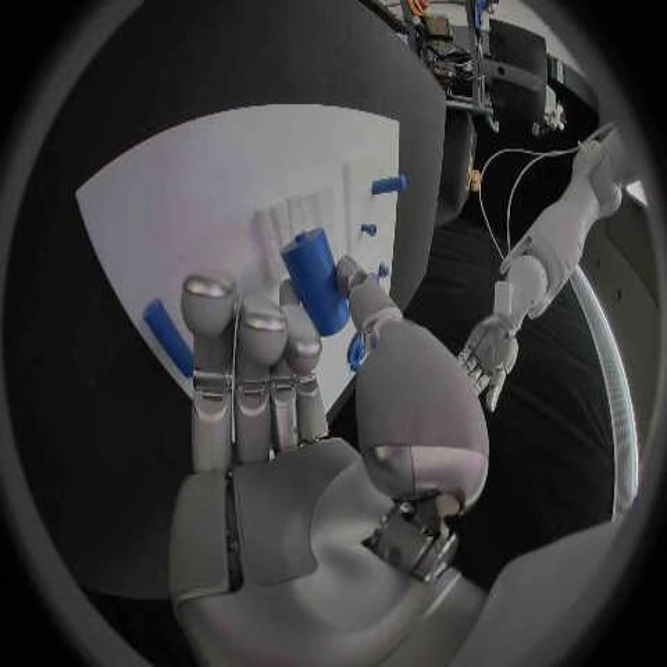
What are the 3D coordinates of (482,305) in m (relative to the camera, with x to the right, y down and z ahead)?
(1.229, -0.175, 1.171)

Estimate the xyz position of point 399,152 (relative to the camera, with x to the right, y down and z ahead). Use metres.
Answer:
(0.122, -0.245, 0.245)

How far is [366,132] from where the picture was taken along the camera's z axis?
0.173 meters

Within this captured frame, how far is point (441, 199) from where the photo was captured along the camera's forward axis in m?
1.042

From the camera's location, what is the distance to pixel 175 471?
5.26 inches

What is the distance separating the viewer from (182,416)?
0.131 metres

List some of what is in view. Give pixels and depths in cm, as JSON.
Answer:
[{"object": "blue bar", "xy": [166, 335], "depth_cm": 9.1}]

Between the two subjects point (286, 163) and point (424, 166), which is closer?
point (286, 163)

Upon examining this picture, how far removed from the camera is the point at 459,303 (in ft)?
3.926

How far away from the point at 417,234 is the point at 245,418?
54.3 cm

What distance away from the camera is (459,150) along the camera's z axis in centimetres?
83.1

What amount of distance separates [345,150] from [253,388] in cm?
20.1

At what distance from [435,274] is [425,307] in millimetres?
416

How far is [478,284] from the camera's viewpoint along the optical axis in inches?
51.78

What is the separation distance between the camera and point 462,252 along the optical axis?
5.354 feet

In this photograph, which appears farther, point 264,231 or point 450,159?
point 450,159

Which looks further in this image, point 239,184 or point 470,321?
point 470,321

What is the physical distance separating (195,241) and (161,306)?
4.1 centimetres
